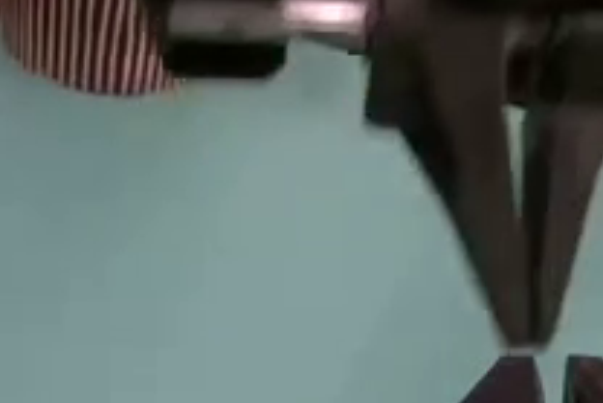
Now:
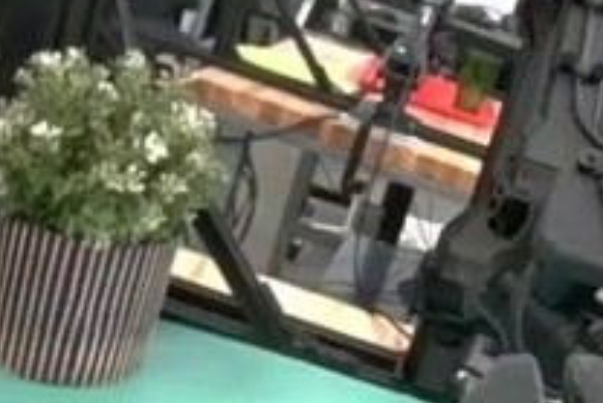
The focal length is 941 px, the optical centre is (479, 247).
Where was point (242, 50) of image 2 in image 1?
out of view
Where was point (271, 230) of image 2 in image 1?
out of view
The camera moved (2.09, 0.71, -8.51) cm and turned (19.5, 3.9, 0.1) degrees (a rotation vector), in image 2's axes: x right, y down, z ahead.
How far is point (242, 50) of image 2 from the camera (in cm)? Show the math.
Same point in image 1: out of view, so can't triangulate
Depth by eye ~ 200.0 cm
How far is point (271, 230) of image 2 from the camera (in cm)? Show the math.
Same point in image 1: out of view, so can't triangulate
Depth by eye ~ 239.6 cm
